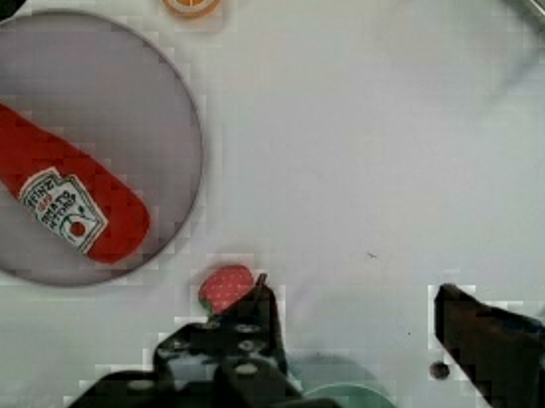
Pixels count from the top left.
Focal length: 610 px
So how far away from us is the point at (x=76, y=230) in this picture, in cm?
45.0 centimeters from the camera.
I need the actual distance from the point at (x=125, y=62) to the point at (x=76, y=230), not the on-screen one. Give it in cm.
Around 14.9 centimeters, point to point.
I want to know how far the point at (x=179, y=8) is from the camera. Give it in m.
I'd estimate 0.496 meters.
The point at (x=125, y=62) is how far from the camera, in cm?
The camera is 49.9 centimeters from the point at (x=125, y=62).
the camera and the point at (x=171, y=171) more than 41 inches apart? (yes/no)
no
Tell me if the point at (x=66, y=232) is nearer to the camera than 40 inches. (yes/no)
yes
